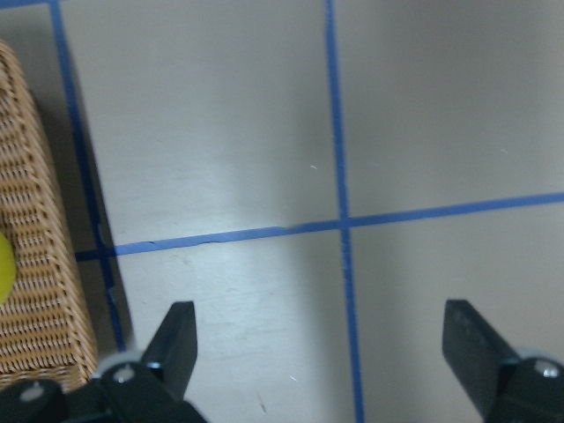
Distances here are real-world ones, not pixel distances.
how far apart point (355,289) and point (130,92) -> roughly 0.281 meters
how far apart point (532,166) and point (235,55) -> roughly 0.294 meters
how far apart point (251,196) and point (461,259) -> roughly 0.214 meters
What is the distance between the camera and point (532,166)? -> Approximately 0.388 meters.
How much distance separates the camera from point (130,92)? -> 0.371 meters from the camera.
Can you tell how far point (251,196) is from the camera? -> I'd estimate 0.391 meters.
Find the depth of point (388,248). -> Roughly 0.402 meters.
